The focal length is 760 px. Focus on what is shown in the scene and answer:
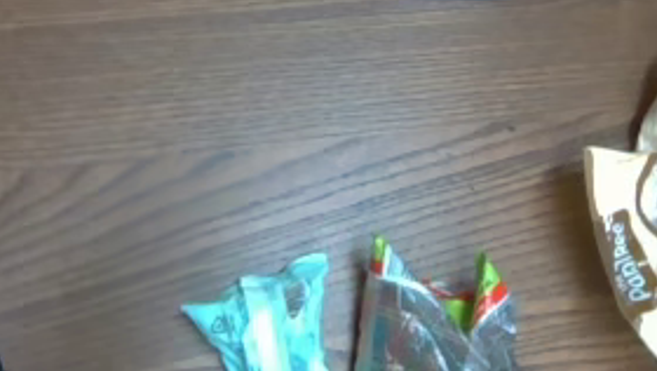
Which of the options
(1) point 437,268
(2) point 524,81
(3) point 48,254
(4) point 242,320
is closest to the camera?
(4) point 242,320

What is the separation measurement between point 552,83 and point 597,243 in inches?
4.67

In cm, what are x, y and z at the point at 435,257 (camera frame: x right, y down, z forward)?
(6.9, 4.5, 48.9)

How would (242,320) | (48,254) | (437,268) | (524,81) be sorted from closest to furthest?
(242,320)
(48,254)
(437,268)
(524,81)

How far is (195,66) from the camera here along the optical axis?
490 mm

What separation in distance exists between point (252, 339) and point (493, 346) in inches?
5.31

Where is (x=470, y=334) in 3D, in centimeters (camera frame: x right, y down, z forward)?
(8.1, 8.4, 43.4)

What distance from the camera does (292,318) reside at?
1.396 ft

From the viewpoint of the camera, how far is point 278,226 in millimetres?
479

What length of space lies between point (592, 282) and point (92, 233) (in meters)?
0.317

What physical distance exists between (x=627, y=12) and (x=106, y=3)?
369 mm

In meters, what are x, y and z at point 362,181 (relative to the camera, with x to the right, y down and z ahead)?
(0.023, -0.003, 0.492)

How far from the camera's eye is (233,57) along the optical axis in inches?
19.49

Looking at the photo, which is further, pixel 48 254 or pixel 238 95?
pixel 238 95

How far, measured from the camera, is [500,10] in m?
0.530

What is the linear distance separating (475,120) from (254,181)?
0.504 ft

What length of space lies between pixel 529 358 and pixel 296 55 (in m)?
0.246

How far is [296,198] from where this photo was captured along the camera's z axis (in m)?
0.484

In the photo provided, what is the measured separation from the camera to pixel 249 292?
433 mm

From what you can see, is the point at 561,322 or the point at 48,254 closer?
the point at 48,254

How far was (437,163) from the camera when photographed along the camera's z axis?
50.1cm

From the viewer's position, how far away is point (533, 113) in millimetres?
518

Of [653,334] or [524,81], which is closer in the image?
[653,334]
